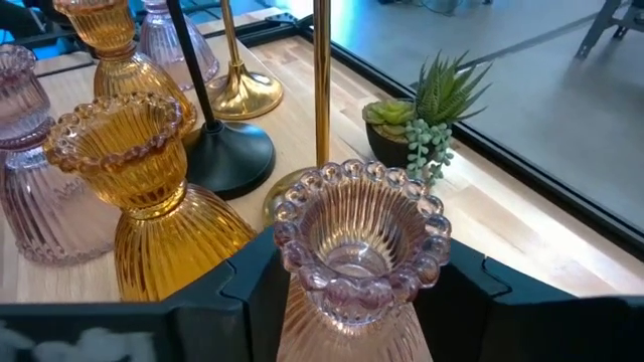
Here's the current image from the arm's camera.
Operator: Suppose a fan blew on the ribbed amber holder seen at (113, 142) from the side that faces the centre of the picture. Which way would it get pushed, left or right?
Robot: left
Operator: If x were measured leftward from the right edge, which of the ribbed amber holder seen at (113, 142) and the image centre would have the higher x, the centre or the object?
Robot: the object
